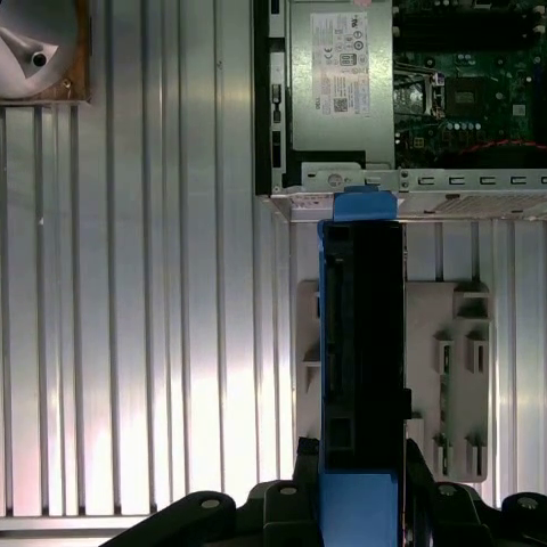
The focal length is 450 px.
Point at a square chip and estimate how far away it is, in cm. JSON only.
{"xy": [465, 91], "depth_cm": 47.0}
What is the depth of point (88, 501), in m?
0.495
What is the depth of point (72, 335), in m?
0.491
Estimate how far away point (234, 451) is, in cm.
49.5
